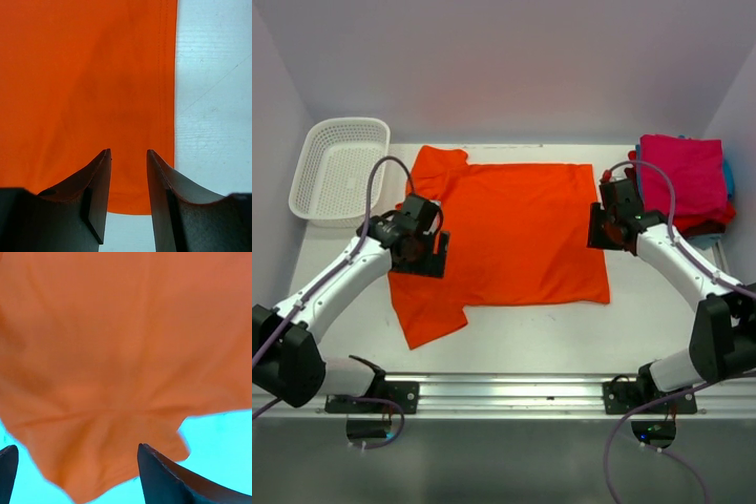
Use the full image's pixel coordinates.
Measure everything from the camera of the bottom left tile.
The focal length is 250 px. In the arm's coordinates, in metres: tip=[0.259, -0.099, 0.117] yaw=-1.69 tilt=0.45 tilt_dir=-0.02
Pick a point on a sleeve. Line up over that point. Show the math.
Sleeve: pixel (81, 454)
Going straight down, the gripper lands at: (87, 388)
Gap right in the picture ≈ -0.006 m
Gap up in the picture ≈ -0.077 m
Picture right, in the arm's axes = (cos(yaw), sin(yaw)) = (cos(-1.69), sin(-1.69)) = (-0.119, -0.993)
Picture up, in the arm's axes = (-sin(yaw), cos(yaw)) = (0.993, -0.119)
Move = gap right × picture right + gap up × picture up = -0.006 × (-0.119, -0.993) + (-0.077) × (0.993, -0.119) = (-0.076, 0.015) m
Goal = tip + move = (0.259, -0.099) + (-0.076, 0.015) = (0.183, -0.084) m
Distance to move = √((-0.076)² + 0.015²) = 0.077 m
Lined up already (within 0.02 m)? 0.077 ≥ 0.02, so no
